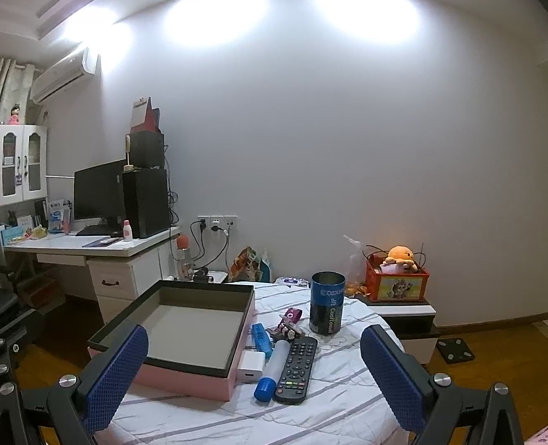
What's nearer the camera in this picture, the orange plush at (x=402, y=255) or the white charger at (x=251, y=366)?

white charger

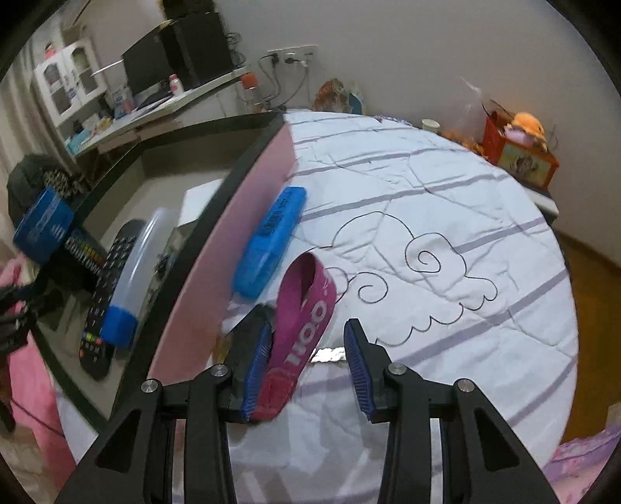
What's nearer the camera in this picture, the lanyard at (x=301, y=321) or the blue case at (x=271, y=240)?

lanyard

